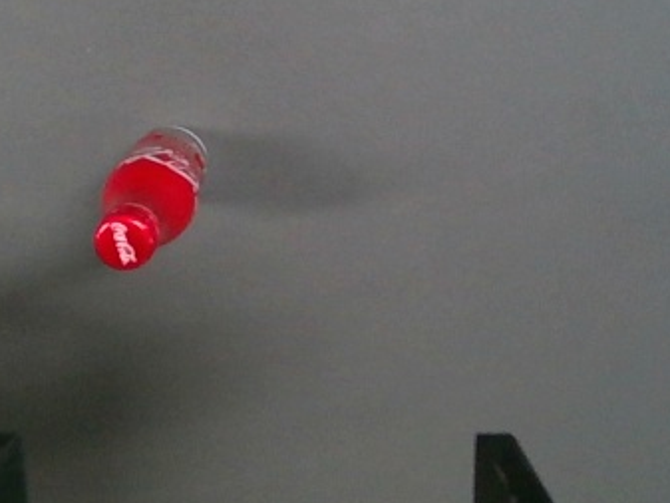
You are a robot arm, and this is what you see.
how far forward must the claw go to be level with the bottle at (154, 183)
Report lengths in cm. 24.8 centimeters
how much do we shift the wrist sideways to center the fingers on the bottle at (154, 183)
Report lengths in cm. left 6.2 centimeters
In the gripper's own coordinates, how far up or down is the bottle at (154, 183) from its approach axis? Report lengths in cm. up 2.3 centimeters
